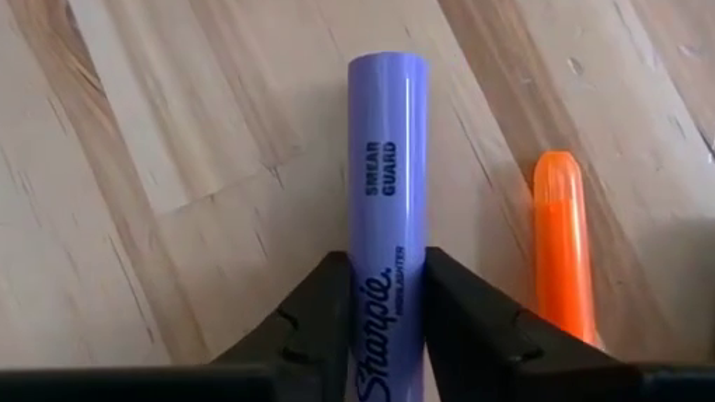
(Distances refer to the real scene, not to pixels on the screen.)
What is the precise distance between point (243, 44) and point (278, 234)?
41 millimetres

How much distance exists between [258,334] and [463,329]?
0.032 meters

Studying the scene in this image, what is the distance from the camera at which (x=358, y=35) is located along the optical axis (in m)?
0.096

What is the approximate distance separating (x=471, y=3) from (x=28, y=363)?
0.390ft

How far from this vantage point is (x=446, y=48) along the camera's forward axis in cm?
9.8

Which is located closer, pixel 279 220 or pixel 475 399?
pixel 475 399

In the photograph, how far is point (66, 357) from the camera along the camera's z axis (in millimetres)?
90

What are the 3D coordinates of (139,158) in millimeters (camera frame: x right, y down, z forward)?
(-45, -9, 91)

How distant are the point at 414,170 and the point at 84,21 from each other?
0.074m

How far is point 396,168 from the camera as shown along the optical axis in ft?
0.271

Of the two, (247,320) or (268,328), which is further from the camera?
(247,320)

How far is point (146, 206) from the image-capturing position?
0.299 feet

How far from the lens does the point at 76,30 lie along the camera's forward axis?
90 millimetres

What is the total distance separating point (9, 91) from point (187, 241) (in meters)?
0.047

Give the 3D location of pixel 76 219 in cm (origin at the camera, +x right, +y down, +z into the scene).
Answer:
(-5.7, 0.4, 9.0)

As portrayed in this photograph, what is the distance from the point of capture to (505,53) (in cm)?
9.9

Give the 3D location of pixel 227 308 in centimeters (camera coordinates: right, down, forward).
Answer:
(-2.7, 2.2, 9.3)

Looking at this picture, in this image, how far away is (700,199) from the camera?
4.00 inches

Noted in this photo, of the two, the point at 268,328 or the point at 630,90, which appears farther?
the point at 630,90

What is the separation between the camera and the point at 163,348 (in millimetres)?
92

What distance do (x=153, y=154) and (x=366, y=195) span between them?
0.148 ft
